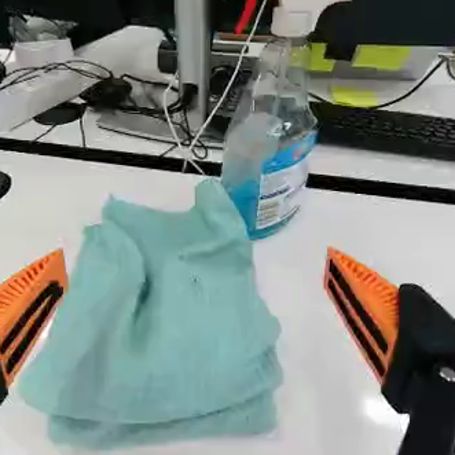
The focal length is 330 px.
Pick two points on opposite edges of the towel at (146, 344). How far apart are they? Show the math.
Actual size: about 22.1 cm
Endpoints: (135, 203), (155, 441)
Apparent size = sqrt((155 - 135)^2 + (441 - 203)^2) = 239 px
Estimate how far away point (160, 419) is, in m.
0.216
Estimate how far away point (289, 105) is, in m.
0.296
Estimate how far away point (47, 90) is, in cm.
58.5
